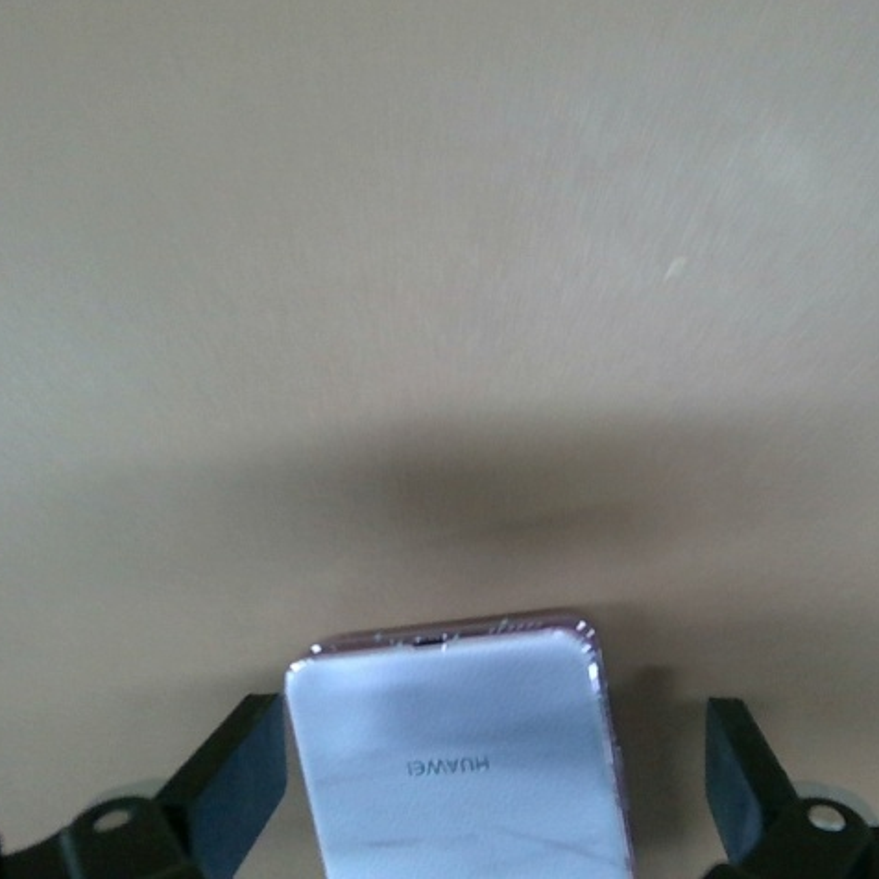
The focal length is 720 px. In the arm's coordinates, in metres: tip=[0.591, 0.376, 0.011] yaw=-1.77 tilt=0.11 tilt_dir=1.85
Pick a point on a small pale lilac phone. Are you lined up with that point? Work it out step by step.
Small pale lilac phone: pixel (453, 758)
Spot straight below the gripper: (496, 714)
Offset right in the image: about -0.010 m
Offset up in the image: about -0.009 m
Image right, in the arm's axes = (cos(yaw), sin(yaw)) = (cos(-1.77), sin(-1.77)) = (-0.198, -0.980)
Image up, in the arm's axes = (-sin(yaw), cos(yaw)) = (0.980, -0.198)
Move = offset right * image right + offset up * image up = -0.010 * (-0.198, -0.980) + (-0.009) * (0.980, -0.198) = (-0.007, 0.012) m
New position = tip + move = (0.591, 0.376) + (-0.007, 0.012) = (0.584, 0.388) m
Length of the move = sqrt((-0.007)^2 + 0.012^2) = 0.014 m
Lined up (within 0.02 m)? 0.014 < 0.02, so yes
